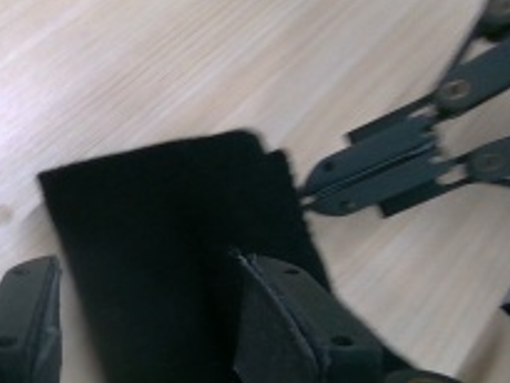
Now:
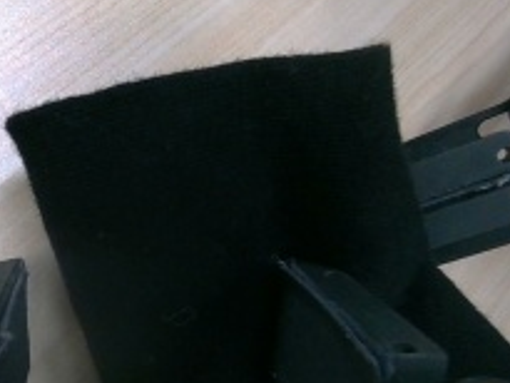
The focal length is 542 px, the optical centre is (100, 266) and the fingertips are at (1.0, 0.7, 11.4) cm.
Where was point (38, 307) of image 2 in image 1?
[66, 305]
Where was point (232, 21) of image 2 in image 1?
[214, 91]
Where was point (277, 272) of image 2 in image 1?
[239, 267]
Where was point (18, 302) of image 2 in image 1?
[56, 298]
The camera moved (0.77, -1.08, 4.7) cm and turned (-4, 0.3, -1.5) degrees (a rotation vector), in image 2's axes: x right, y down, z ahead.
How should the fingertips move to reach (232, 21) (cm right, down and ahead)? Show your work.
In image 1: (214, 91)
Lens distortion: small
Corrected for the turn = (214, 91) rotated by (4, -0.3, 1.5) degrees = (219, 52)
Shift in y = 52 - 21 = 31 px
Pixels from centre = 52 - 266 = -214 px
Depth = (focal length * move down - pixels from centre * move ahead) / shift = (542 * (-1.08) - (-214) * 4.7) / 31 = (-585.36 - (-1005.8)) / 31 = 420.44 / 31 = 13.6 cm
Right of the camera = (x - centre x) * depth / focal length = (232 - 100) * 13.6 / 542 = 3.3 cm
Down from the camera = (y - centre y) * depth / focal length = (21 - 266) * 13.6 / 542 = -6.1 cm
Offset = (right, down, depth) - fingertips = (3.3, -6.1, 13.6) - (1.0, 0.7, 11.4) = (2.3, -6.8, 2.2) cm
Would the fingertips close on that exact spot? no
